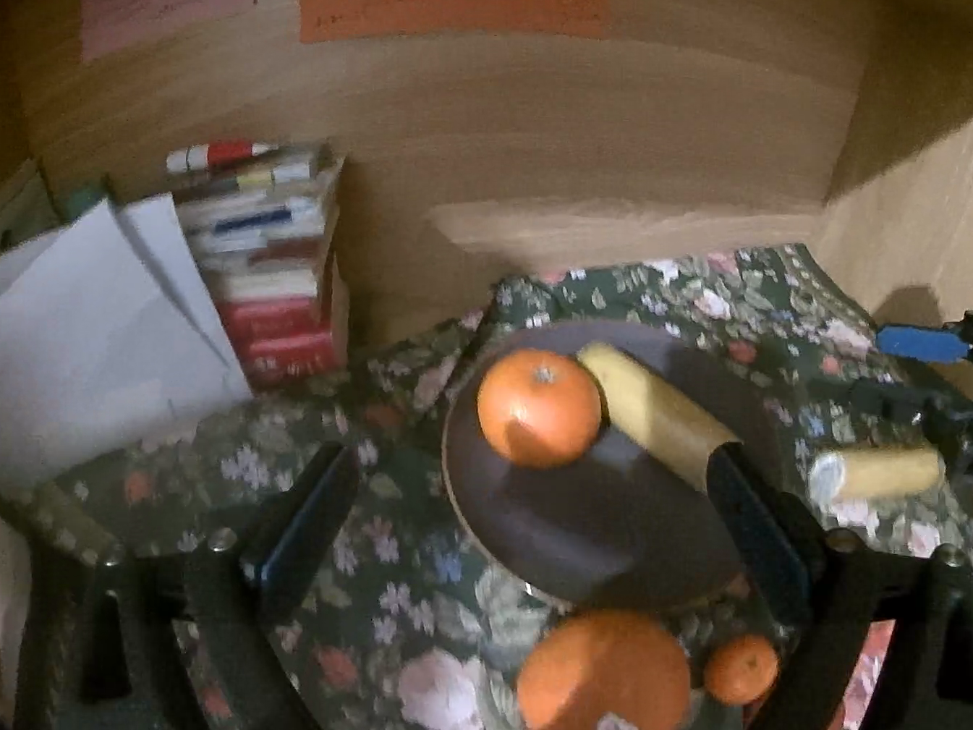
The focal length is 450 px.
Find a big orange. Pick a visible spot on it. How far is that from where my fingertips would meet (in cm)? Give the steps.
Where the fingertips would meet: pixel (533, 440), depth ≈ 13.1 cm
Big orange: pixel (539, 404), depth ≈ 20.9 cm
Forward = object depth - fingertip depth = 20.9 - 13.1 = 7.8 cm
Right of the fingertips ≈ 0.3 cm
Down from the fingertips ≈ 0.4 cm
Distance = √(forward² + right² + down²) = √(7.8² + 0.3² + 0.4²) = 7.8 cm
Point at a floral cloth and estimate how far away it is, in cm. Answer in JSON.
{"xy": [406, 643], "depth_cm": 15.7}
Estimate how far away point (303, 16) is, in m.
0.20
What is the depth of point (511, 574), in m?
0.17
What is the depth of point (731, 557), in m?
0.18
